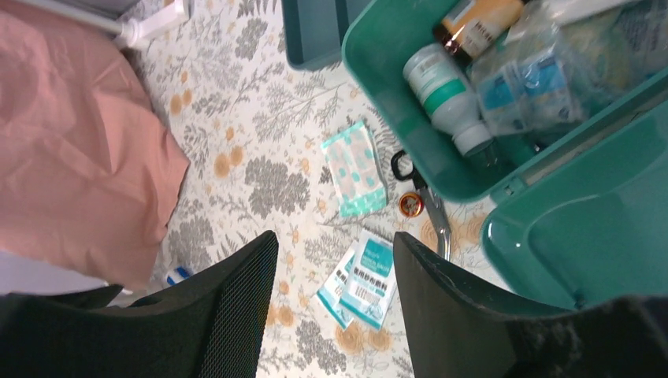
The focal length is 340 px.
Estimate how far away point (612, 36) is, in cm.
22.6
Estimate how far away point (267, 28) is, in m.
0.479
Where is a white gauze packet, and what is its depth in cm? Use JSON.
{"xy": [367, 295], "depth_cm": 38.6}
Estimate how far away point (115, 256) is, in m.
0.568
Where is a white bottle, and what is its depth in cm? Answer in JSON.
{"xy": [435, 76], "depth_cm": 29.2}
